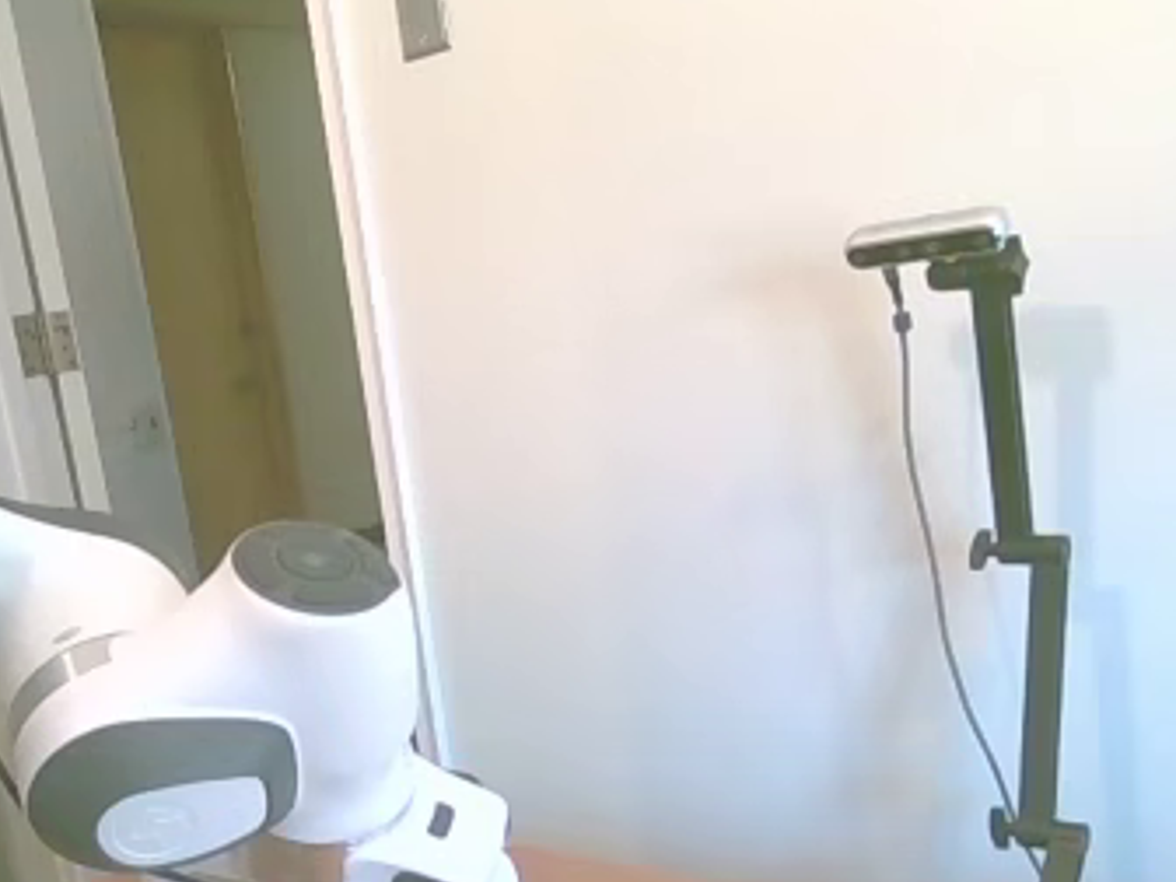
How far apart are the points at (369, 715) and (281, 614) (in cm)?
6.4
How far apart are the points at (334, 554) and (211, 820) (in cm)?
12.1
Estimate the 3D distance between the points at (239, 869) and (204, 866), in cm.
1.9
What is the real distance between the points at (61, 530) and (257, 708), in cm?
14.0
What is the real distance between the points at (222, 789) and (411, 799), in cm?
11.7
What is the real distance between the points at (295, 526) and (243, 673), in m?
0.072
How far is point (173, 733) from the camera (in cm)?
54.5
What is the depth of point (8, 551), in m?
0.605
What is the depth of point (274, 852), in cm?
63.4
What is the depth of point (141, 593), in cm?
60.5
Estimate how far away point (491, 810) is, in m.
0.675
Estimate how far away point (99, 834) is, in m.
0.552
